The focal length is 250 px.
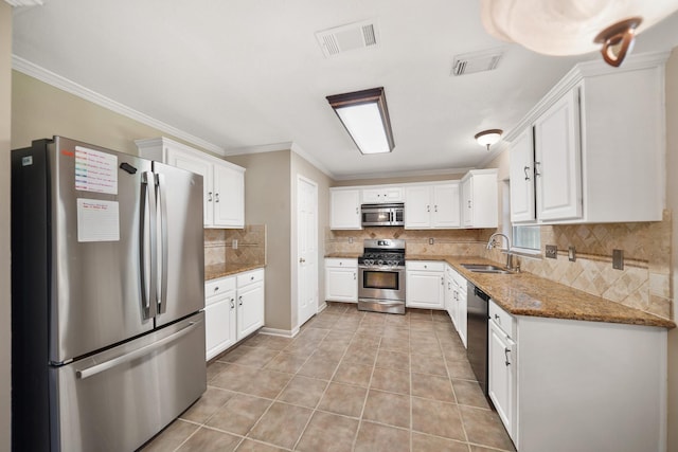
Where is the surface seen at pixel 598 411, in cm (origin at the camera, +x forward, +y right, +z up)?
(133, 138, -99)

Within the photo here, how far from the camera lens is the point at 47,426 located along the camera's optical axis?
3.94 ft

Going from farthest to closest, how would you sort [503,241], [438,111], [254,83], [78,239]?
[503,241] > [438,111] > [254,83] > [78,239]

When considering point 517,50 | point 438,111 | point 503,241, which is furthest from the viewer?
point 503,241

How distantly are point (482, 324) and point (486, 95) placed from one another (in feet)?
6.16

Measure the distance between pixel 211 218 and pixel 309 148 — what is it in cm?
152

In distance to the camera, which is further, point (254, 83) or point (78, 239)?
point (254, 83)

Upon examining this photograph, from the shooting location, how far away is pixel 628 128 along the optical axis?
134cm

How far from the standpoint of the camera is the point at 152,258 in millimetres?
1580

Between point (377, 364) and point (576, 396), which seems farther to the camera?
point (377, 364)

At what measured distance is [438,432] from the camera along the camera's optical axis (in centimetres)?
169

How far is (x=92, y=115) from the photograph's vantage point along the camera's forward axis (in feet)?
6.57

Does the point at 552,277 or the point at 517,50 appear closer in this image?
the point at 517,50

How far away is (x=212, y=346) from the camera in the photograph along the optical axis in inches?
95.9

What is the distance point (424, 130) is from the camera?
110 inches

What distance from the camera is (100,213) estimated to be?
1.34 meters

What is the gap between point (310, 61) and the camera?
1.64m

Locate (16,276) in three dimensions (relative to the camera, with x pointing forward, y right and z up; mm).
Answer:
(1291, -1666, -263)

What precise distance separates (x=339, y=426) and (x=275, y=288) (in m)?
1.79

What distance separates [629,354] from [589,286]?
585 mm

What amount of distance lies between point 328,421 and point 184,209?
6.12 feet

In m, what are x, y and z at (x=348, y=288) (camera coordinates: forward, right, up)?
(4.34, 0.16, -1.08)

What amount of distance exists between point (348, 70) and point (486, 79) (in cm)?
104
